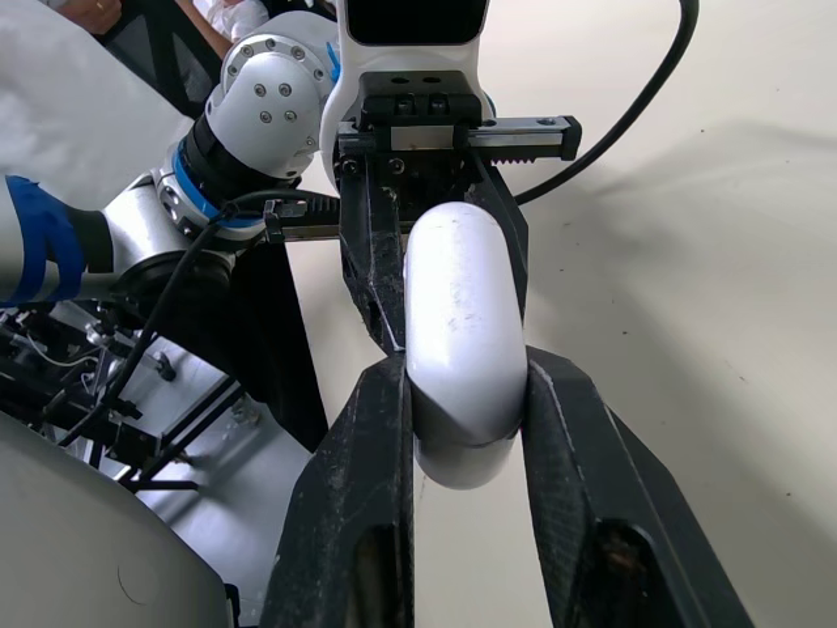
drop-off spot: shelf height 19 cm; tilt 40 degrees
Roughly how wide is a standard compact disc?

A standard compact disc is 12 centimetres across.

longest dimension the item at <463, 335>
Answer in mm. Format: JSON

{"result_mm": 56}

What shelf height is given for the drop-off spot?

19 cm

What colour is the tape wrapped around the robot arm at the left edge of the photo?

The tape is blue.

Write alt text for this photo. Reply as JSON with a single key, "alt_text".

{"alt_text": "Two robot grippers meeting over a pale tabletop with a smooth, rounded object held between them."}

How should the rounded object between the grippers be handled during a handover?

Let one gripper get a firm but gentle hold on its smooth sides before the other lets go, so it doesn't slip.

